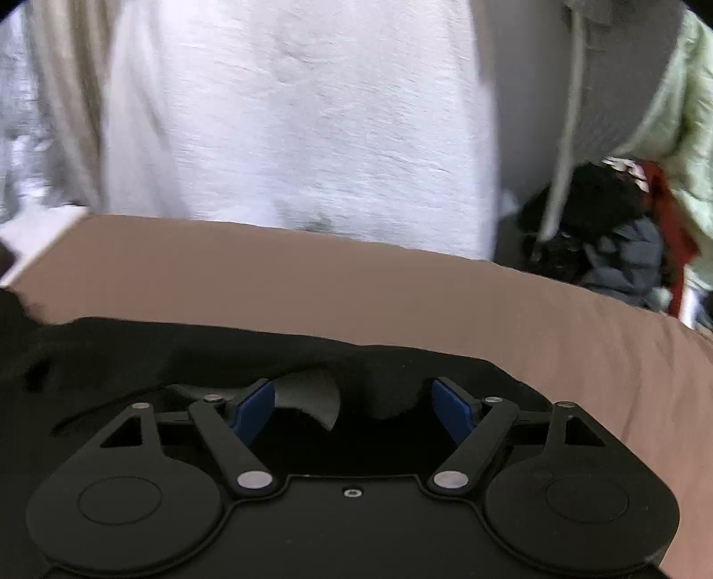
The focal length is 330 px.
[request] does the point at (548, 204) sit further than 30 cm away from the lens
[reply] Yes
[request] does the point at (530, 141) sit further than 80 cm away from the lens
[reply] No
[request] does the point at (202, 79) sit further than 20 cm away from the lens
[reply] Yes
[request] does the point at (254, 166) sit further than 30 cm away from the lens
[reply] Yes
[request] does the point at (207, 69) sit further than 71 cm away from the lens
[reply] No
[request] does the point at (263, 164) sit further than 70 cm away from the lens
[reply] No
